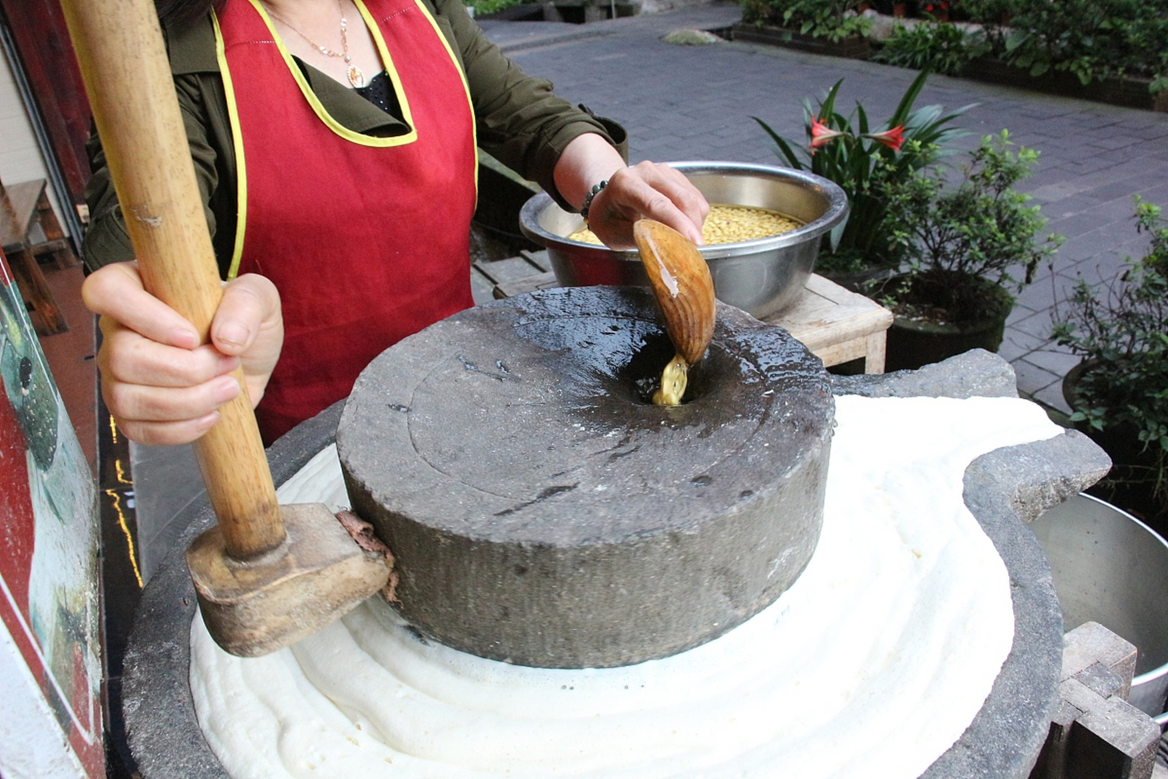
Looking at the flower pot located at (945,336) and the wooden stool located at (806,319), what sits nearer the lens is the wooden stool.
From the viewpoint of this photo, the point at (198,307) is 0.86 m away.
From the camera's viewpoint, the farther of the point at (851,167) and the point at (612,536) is the point at (851,167).
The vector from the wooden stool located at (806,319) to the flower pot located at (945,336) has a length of 0.46 m.
